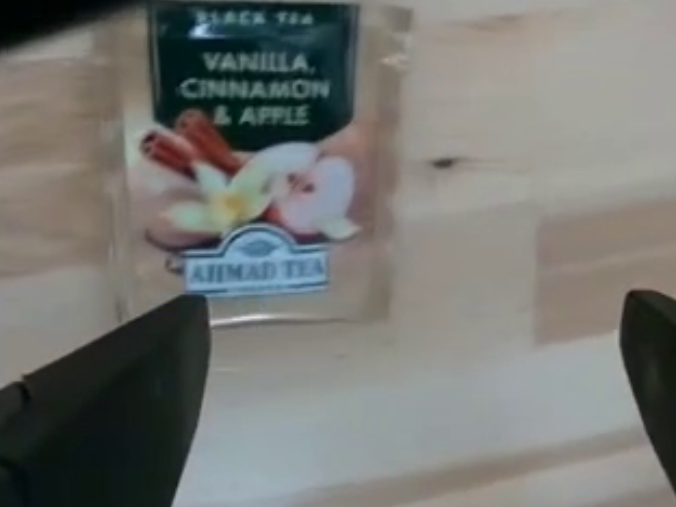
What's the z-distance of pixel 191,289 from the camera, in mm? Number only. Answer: 164
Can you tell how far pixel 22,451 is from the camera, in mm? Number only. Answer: 63
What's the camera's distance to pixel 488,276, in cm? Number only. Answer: 18.2
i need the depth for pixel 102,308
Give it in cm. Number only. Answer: 16.4
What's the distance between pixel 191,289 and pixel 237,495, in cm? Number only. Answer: 6.4
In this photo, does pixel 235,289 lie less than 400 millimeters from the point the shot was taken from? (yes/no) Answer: yes
